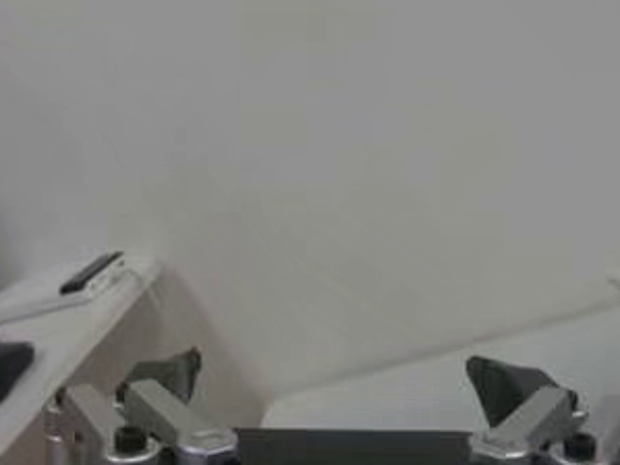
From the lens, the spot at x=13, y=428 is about 19.3 in away.
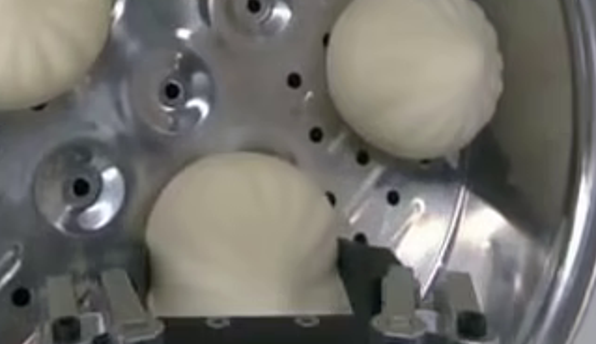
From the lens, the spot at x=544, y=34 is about 9.7 in away.
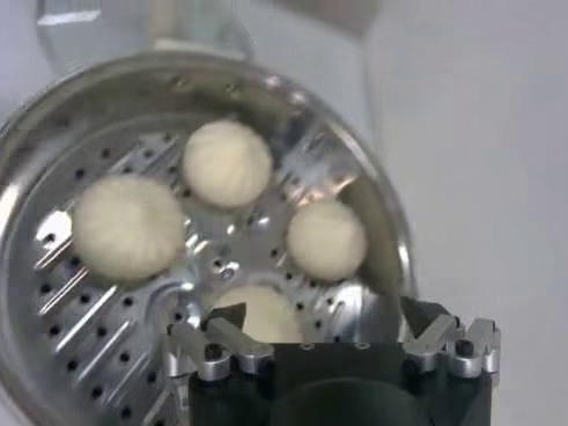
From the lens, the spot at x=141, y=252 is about 10.1 in away.
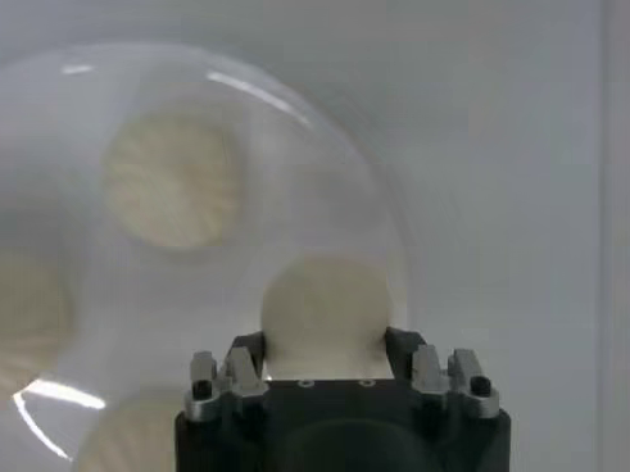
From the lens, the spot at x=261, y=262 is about 11.3 in away.
